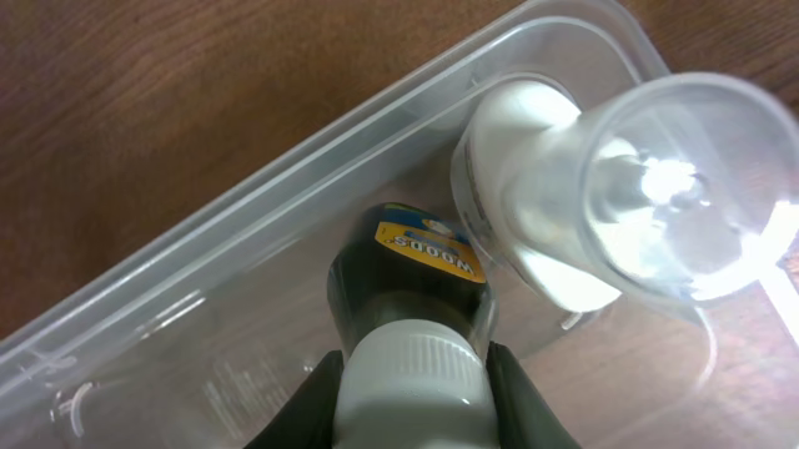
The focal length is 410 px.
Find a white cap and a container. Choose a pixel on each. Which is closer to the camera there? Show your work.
White cap: pixel (415, 393), depth ≈ 6.9 cm
Container: pixel (165, 361), depth ≈ 22.2 cm
Compare the depths: 6.9 < 22.2
Closer: white cap
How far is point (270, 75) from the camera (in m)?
0.206
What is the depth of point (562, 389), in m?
0.203
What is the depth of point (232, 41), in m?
0.207
